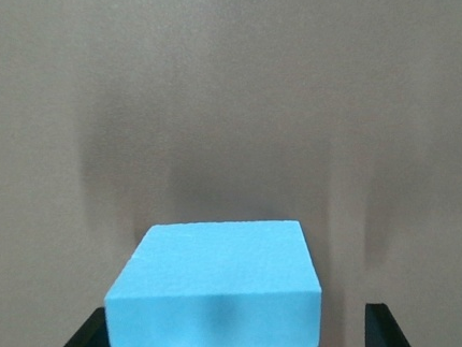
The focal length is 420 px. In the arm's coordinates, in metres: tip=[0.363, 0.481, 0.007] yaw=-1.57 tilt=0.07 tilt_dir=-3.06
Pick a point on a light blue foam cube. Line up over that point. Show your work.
Light blue foam cube: at (214, 303)
Where the gripper would land: (242, 312)
Offset right in the image ≈ -0.005 m
Offset up in the image ≈ 0.030 m
Image right, in the arm's axes = (cos(yaw), sin(yaw)) = (cos(-1.57), sin(-1.57)) = (0.001, -1.000)
Image up, in the arm's axes = (-sin(yaw), cos(yaw)) = (1.000, 0.001)
Move = offset right × image right + offset up × image up = -0.005 × (0.001, -1.000) + 0.030 × (1.000, 0.001) = (0.030, 0.005) m
Target = tip + move = (0.363, 0.481) + (0.030, 0.005) = (0.393, 0.486) m
Length of the move = √(0.030² + 0.005²) = 0.030 m
Lined up before the move (within 0.02 m)? 0.030 ≥ 0.02, so no
